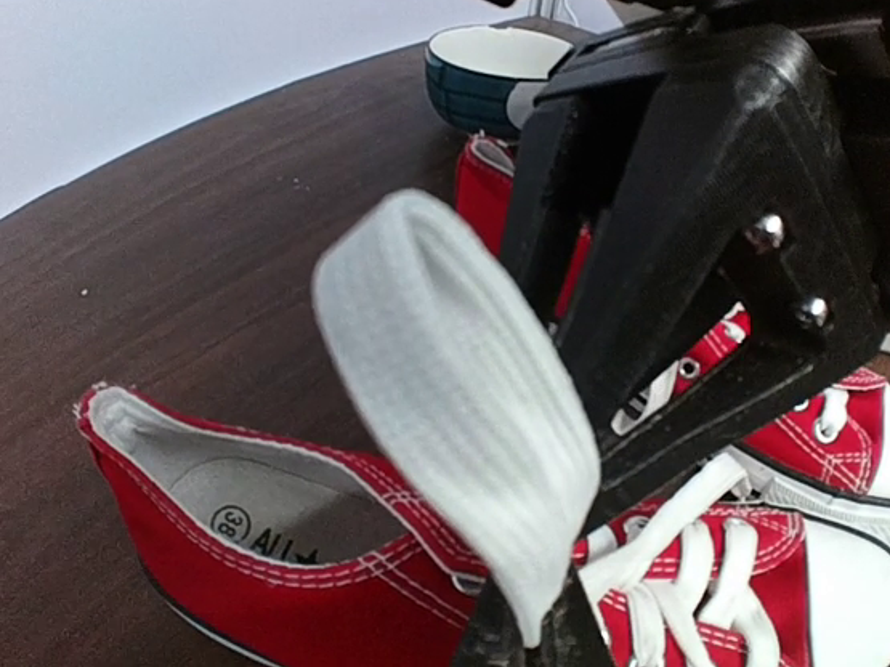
Seen by the camera, which item is not farther right, the insole near (x=265, y=509) or the white rubber toe cap near (x=863, y=597)? Answer: the insole
Imagine wiping the image blank with a sideways stroke beginning at the left border. Does the shoe near (x=857, y=459) vanish ahead of the centre point? Answer: no
Which way, right or left, would the white rubber toe cap near (x=863, y=597) travel in the picture if someone kicked it straight at the insole near (x=265, y=509)? Answer: left
If the photo is cropped starting at the lower edge, would the white rubber toe cap near (x=863, y=597) be removed before the shoe near (x=857, y=459)? Answer: yes
Suppose the planner mirrors the frame horizontally. Which side, left or right, holds the shoe near (x=857, y=459)? Answer: left
If a banner gradually covered the image from the top down, which of the shoe near (x=857, y=459) or the white rubber toe cap near (x=863, y=597) would be hidden first? Answer: the shoe
